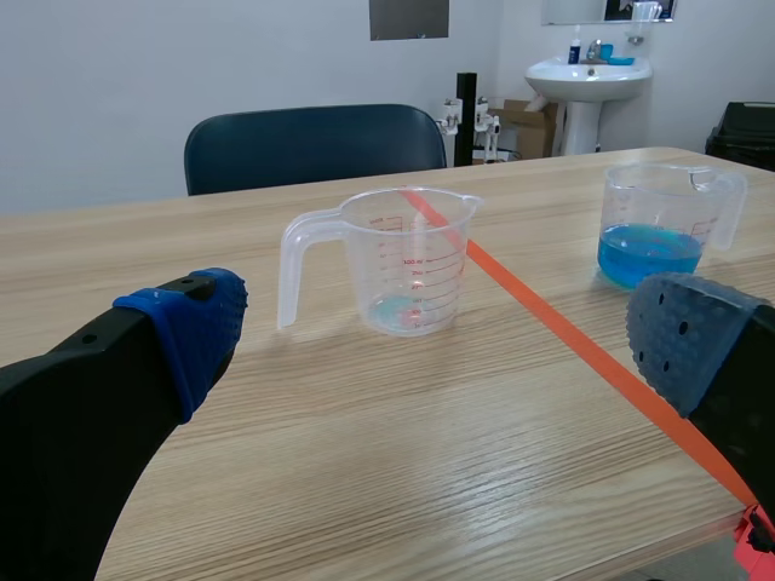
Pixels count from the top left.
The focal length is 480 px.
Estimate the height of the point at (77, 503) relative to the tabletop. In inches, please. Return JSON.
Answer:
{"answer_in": 5.2}
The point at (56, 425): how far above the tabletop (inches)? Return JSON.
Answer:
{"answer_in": 5.7}
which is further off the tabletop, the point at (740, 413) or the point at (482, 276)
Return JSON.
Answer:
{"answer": "point at (740, 413)"}
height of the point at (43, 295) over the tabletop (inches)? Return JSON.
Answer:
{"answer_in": 0.0}
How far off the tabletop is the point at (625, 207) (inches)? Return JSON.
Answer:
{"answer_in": 2.6}
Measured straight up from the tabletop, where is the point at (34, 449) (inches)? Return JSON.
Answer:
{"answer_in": 5.7}
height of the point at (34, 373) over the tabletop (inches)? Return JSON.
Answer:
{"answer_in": 6.0}
